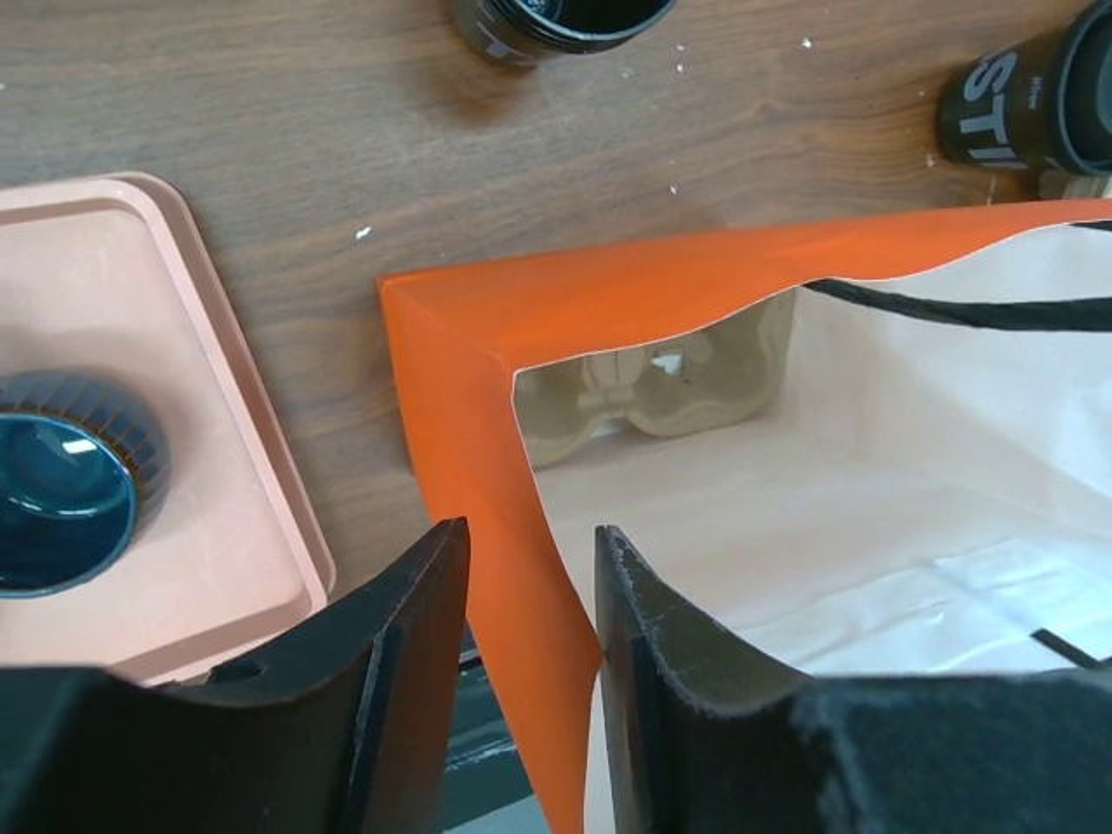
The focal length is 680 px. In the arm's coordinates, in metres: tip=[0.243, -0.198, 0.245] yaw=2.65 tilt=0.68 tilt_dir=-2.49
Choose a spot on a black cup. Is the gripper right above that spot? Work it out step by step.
Black cup: pixel (1029, 105)
Spot straight below the gripper: (406, 369)
Error right in the picture ≈ 0.325 m
Error up in the picture ≈ 0.142 m
Picture right, in the arm's axes = (cos(yaw), sin(yaw)) = (cos(2.65), sin(2.65)) = (-0.882, 0.472)
Picture up, in the arm's axes = (-sin(yaw), cos(yaw)) = (-0.472, -0.882)
Move = error right · picture right + error up · picture up = 0.325 · (-0.882, 0.472) + 0.142 · (-0.472, -0.882) = (-0.354, 0.028) m
Goal = tip + move = (0.243, -0.198) + (-0.354, 0.028) = (-0.111, -0.170) m
Length of the move = √((-0.354)² + 0.028²) = 0.355 m
Lined up (within 0.02 m)? 0.355 ≥ 0.02, so no
